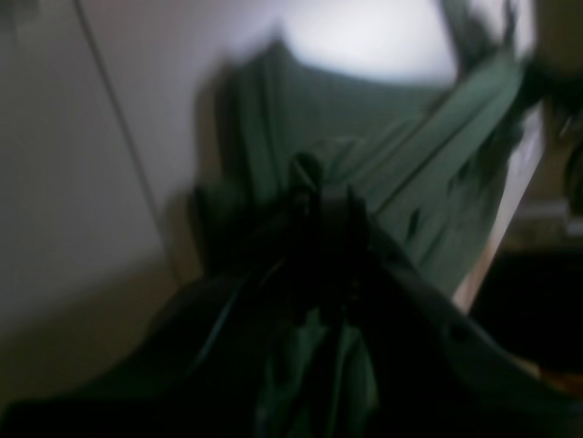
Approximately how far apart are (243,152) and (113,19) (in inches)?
2.78

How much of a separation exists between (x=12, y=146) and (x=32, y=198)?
1.6 centimetres

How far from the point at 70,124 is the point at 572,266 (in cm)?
113.4

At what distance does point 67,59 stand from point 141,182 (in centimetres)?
4.6

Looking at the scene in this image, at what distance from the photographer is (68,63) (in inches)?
4.73

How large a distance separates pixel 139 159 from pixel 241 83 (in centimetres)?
6.7

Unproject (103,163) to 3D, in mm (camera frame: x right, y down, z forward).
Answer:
(-67, -20, 126)

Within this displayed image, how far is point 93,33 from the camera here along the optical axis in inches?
4.95

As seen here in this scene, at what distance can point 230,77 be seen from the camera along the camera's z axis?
0.166m

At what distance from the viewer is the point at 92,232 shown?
4.83 inches

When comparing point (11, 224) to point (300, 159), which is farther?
point (300, 159)

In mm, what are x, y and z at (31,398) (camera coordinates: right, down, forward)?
(-81, 56, 110)

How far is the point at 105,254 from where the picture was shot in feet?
0.411

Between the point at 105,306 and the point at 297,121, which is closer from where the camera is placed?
the point at 105,306

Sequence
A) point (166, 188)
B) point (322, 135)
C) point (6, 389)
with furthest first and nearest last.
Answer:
1. point (322, 135)
2. point (166, 188)
3. point (6, 389)

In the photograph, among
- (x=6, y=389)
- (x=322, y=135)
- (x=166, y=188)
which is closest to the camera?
(x=6, y=389)

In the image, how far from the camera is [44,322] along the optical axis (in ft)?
0.370

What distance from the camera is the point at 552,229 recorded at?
0.880 metres

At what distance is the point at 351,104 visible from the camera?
0.217m

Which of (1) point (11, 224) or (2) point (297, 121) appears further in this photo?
(2) point (297, 121)

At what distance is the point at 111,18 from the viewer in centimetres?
13.0

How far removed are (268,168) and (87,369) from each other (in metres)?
0.107

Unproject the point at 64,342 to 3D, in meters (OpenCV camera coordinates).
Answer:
(-0.074, 0.041, 0.116)
